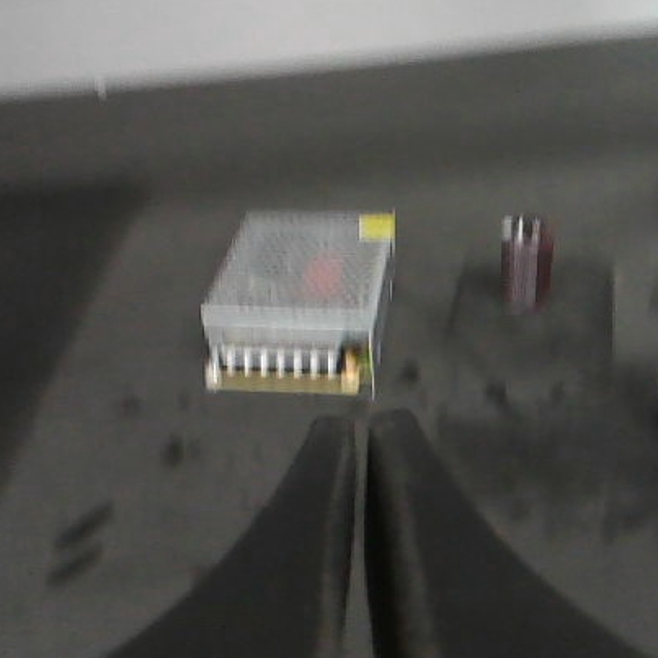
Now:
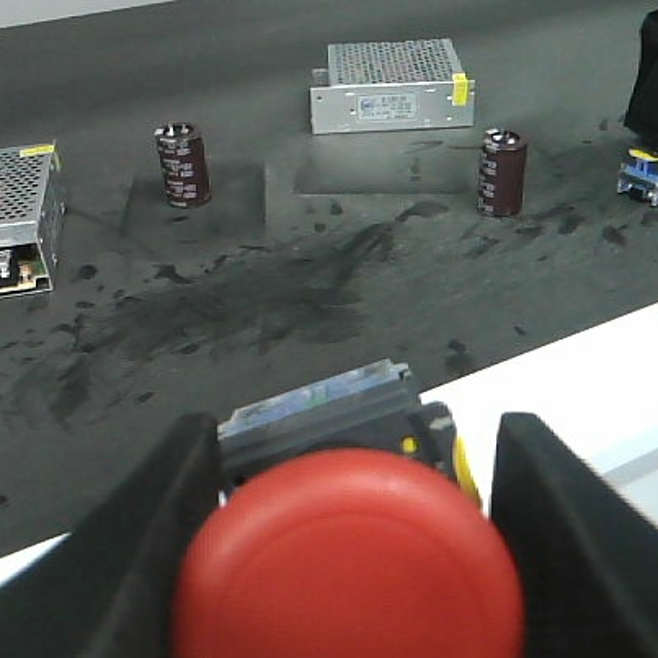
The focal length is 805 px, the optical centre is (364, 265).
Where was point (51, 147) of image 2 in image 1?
[390, 221]
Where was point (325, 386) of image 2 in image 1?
moved
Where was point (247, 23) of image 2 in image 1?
[599, 77]
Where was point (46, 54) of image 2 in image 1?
[387, 94]
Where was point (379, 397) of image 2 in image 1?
moved
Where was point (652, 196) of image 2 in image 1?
out of view
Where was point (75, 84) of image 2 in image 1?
[413, 132]
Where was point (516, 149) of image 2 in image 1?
out of view
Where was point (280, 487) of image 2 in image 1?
moved
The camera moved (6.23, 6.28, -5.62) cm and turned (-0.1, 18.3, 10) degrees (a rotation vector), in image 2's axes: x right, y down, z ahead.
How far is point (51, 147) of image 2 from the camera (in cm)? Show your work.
Same point in image 1: (390, 221)
Lens distortion: small
Corrected for the turn = (390, 221) rotated by (0.1, -18.3, -10) degrees = (119, 237)
Shift in y = 237 − 147 = 90 px
Pixels from centre = 237 − 265 = -28 px
Depth = (focal length × move down − pixels from centre × move ahead) ÷ shift = (805 × 6.28 − (-28) × (-5.62)) ÷ 90 = (5055.4 − 157.36) ÷ 90 = 4898.04 ÷ 90 = 54.4 cm
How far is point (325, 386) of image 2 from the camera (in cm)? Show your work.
Same point in image 1: it moved, so can't triangulate
Estimated depth ≈ 12.6 cm
